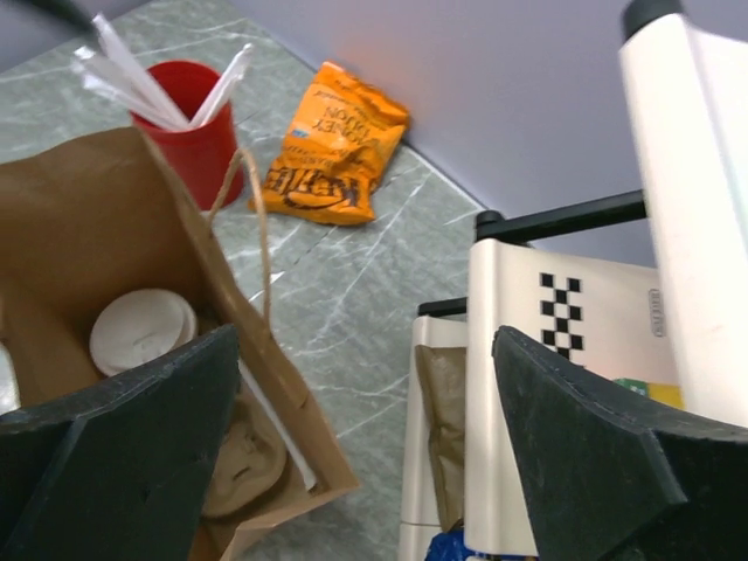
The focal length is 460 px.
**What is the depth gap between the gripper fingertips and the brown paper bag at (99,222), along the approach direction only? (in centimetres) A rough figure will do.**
16

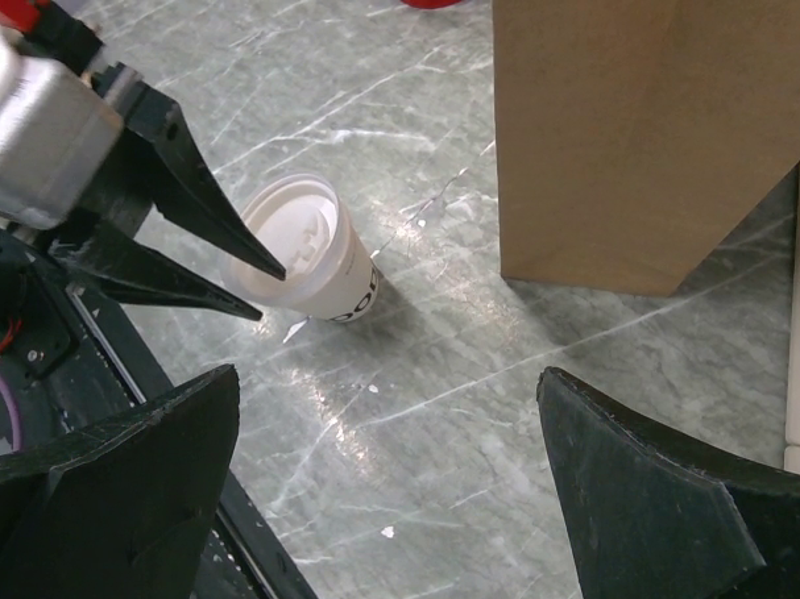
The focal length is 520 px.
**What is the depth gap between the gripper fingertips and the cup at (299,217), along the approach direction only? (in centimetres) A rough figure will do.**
18

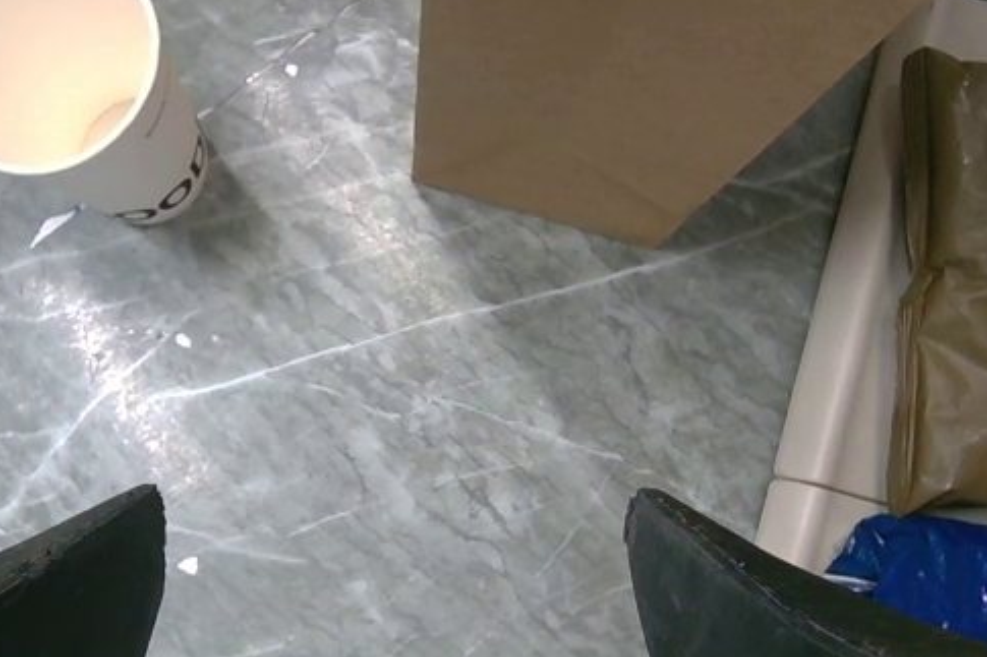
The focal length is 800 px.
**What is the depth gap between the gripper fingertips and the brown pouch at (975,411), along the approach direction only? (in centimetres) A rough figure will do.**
12

